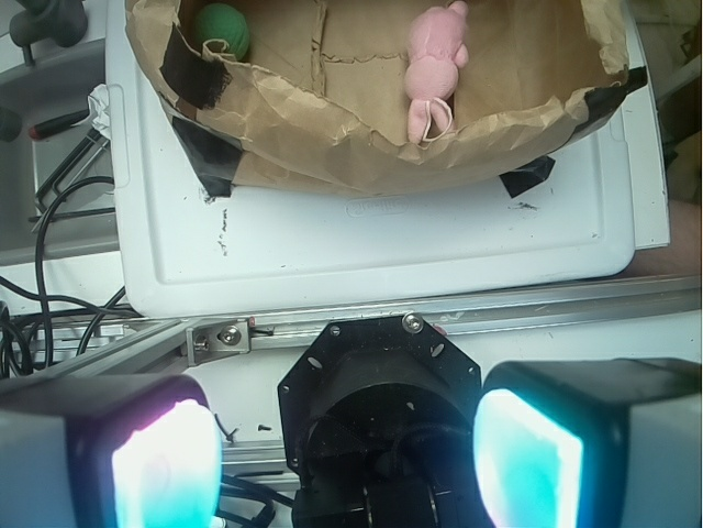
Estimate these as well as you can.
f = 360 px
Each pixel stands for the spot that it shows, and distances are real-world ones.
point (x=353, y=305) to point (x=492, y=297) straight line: 11.0 centimetres
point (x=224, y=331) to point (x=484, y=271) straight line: 20.5 centimetres
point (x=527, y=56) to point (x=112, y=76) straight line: 33.5 centimetres
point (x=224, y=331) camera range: 27.1 centimetres
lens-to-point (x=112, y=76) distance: 28.0 centimetres
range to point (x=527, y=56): 27.3 centimetres
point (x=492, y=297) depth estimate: 28.1 centimetres
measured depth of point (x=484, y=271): 28.1 centimetres
